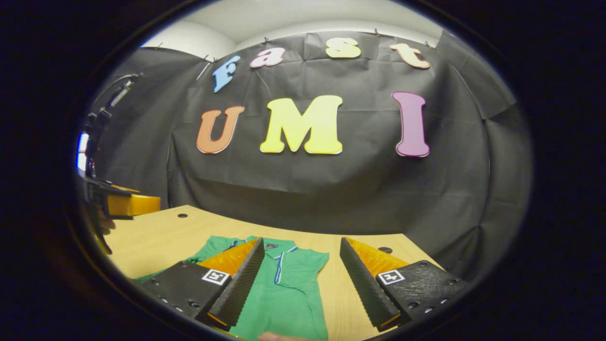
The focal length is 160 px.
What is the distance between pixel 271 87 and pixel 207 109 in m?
0.444

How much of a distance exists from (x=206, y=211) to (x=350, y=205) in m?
0.709

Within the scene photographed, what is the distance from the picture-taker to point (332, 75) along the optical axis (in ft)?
2.028

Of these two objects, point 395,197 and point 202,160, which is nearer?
point 395,197

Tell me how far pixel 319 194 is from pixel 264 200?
236mm

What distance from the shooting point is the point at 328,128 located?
1.962ft

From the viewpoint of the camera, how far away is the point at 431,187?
1.472 feet

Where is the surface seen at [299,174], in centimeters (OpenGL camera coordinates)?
(-1.3, -1.7, -60.1)

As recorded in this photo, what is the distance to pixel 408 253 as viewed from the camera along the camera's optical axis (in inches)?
13.81

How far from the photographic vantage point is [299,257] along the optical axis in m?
0.381

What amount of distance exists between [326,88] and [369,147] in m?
0.381

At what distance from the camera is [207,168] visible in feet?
2.237

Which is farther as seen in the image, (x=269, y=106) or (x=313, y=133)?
(x=269, y=106)

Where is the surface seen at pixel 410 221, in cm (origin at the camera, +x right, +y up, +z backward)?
(45.9, -24.4, -49.8)

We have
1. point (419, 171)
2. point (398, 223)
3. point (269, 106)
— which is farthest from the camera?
point (269, 106)

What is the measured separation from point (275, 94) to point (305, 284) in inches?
34.41

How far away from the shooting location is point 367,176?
53.4 centimetres

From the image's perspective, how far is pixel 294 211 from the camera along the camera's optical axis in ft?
1.992

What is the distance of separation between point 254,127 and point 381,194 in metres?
0.655

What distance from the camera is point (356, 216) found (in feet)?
1.838

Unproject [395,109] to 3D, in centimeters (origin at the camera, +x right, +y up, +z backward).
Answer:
(37.4, 28.3, -48.6)

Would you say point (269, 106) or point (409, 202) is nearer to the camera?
point (409, 202)

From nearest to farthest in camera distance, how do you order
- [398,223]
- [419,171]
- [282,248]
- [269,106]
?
1. [282,248]
2. [419,171]
3. [398,223]
4. [269,106]
